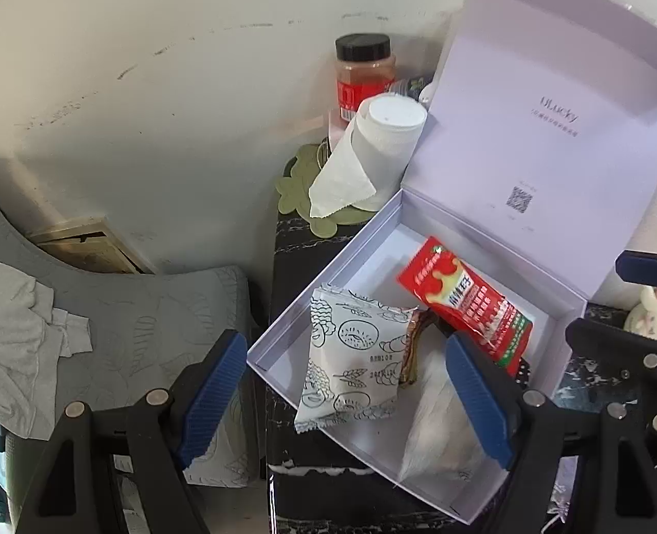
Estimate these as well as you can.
### Is the lilac box at x=331, y=268 more remote from the camera than the green mat at x=300, y=190? Write 1 for yes and 0 for no.
0

### What's the camera's distance to the black-capped jar at x=364, y=72 (centimetres)? Reply in plain English.
It's 31.4 cm away.

### Okay, the toilet roll at x=382, y=144 versus the grey cushion at x=146, y=314: which one's closer to the camera? Reply in plain English.
The toilet roll, by the look of it.

### camera distance: the point at x=530, y=19 less than the point at x=302, y=345? Write 1 for yes and 0 for no.
1

